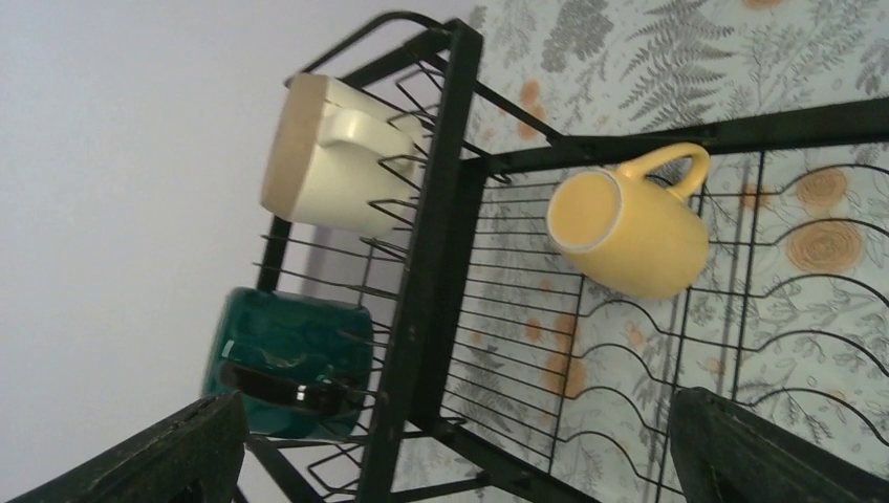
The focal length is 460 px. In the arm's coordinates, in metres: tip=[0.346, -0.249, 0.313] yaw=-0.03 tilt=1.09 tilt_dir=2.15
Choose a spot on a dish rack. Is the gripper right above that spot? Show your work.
Dish rack: pixel (424, 254)
Where the gripper would land: (816, 419)
Gap right in the picture ≈ -0.083 m
Gap up in the picture ≈ 0.075 m
Picture right, in the arm's axes = (cos(yaw), sin(yaw)) = (cos(-0.03), sin(-0.03)) = (1.000, -0.030)
Picture up, in the arm's axes = (-sin(yaw), cos(yaw)) = (0.030, 1.000)
Move = gap right · picture right + gap up · picture up = -0.083 · (1.000, -0.030) + 0.075 · (0.030, 1.000) = (-0.081, 0.077) m
Goal = tip + move = (0.346, -0.249) + (-0.081, 0.077) = (0.265, -0.172) m
Distance to move = √((-0.081)² + 0.077²) = 0.112 m
Lined up (within 0.02 m)? 0.112 ≥ 0.02, so no
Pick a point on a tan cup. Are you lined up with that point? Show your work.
Tan cup: pixel (628, 233)
Where the gripper would land: (816, 419)
Gap right in the picture ≈ -0.042 m
Gap up in the picture ≈ 0.107 m
Picture right, in the arm's axes = (cos(yaw), sin(yaw)) = (cos(-0.03), sin(-0.03)) = (1.000, -0.030)
Picture up, in the arm's axes = (-sin(yaw), cos(yaw)) = (0.030, 1.000)
Move = gap right · picture right + gap up · picture up = -0.042 · (1.000, -0.030) + 0.107 · (0.030, 1.000) = (-0.039, 0.108) m
Goal = tip + move = (0.346, -0.249) + (-0.039, 0.108) = (0.307, -0.141) m
Distance to move = √((-0.039)² + 0.108²) = 0.115 m
Lined up (within 0.02 m)? 0.115 ≥ 0.02, so no
